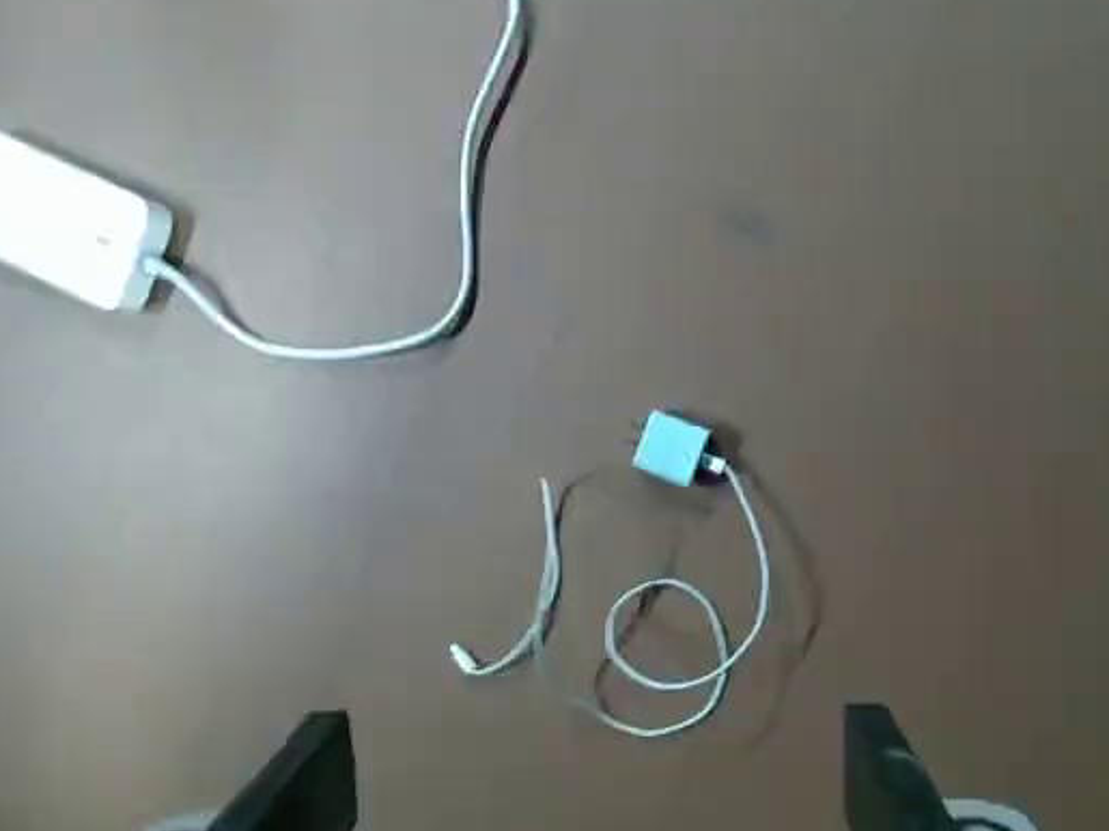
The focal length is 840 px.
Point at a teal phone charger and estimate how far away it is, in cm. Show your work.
Location: (675, 448)
Edge pixels: (640, 437), (700, 461)
Size in pixels = √((700 - 640)² + (461 - 437)²) = 65 px
Real size ≈ 4.4 cm
Distance = focal length × real size / size in pixels = 840 × 4.4 / 65 = 56.9 cm
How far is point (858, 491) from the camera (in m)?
0.57
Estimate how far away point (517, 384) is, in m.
0.61
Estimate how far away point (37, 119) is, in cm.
67.0
